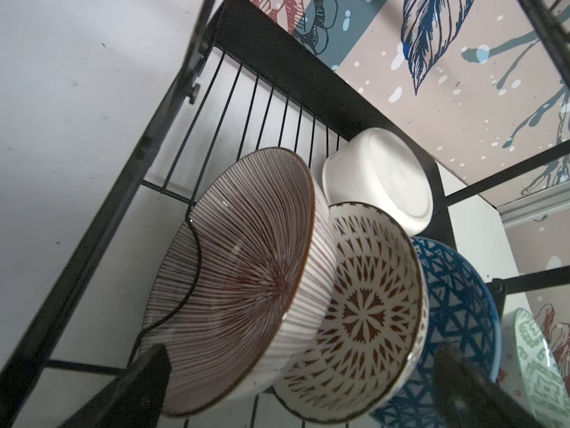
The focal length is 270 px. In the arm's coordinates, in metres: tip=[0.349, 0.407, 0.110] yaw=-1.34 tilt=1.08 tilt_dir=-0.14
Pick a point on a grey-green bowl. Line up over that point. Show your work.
Grey-green bowl: at (536, 377)
Where the gripper would land: (299, 357)
Offset right in the image ~ 0.322 m
Offset up in the image ~ -0.017 m
Image right, in the arm's axes = (cos(yaw), sin(yaw)) = (cos(-1.34), sin(-1.34)) = (0.229, -0.973)
Image up, in the arm's axes = (-sin(yaw), cos(yaw)) = (0.973, 0.229)
Move = offset right * image right + offset up * image up = 0.322 * (0.229, -0.973) + (-0.017) * (0.973, 0.229) = (0.057, -0.317) m
Goal = tip + move = (0.349, 0.407) + (0.057, -0.317) = (0.406, 0.090) m
Distance to move = sqrt(0.057**2 + (-0.317)**2) = 0.322 m
Lined up to begin with (within 0.02 m)? 0.322 >= 0.02, so no
